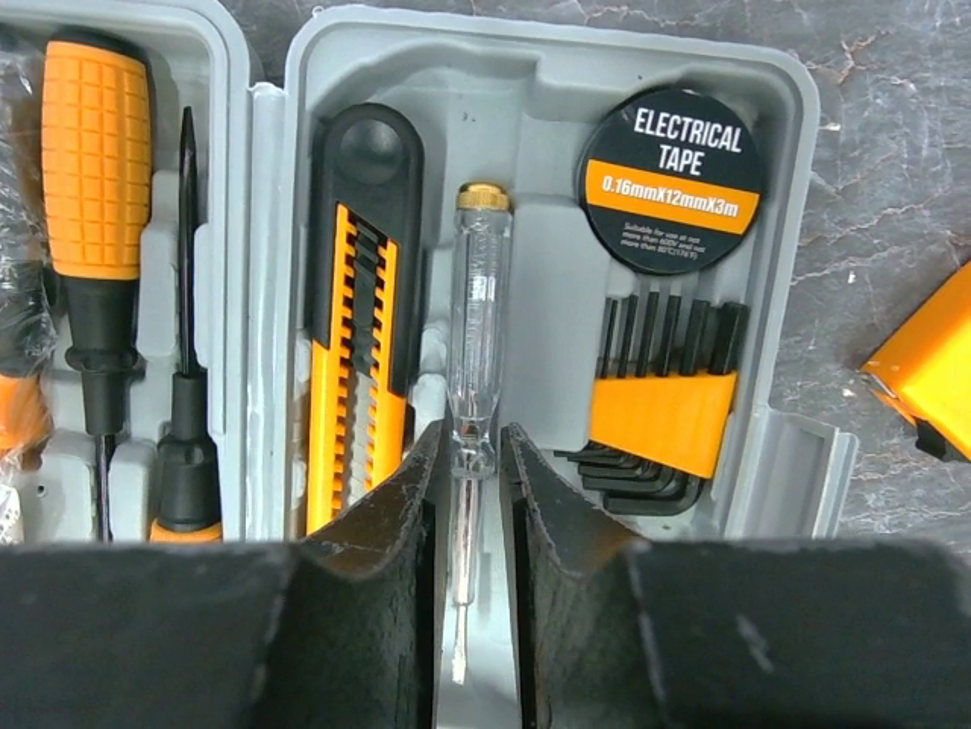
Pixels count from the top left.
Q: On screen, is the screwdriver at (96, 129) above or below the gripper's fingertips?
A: Above.
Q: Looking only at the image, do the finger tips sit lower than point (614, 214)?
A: Yes.
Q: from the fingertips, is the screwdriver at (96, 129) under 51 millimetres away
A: No.
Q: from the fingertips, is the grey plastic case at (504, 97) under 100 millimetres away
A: Yes.
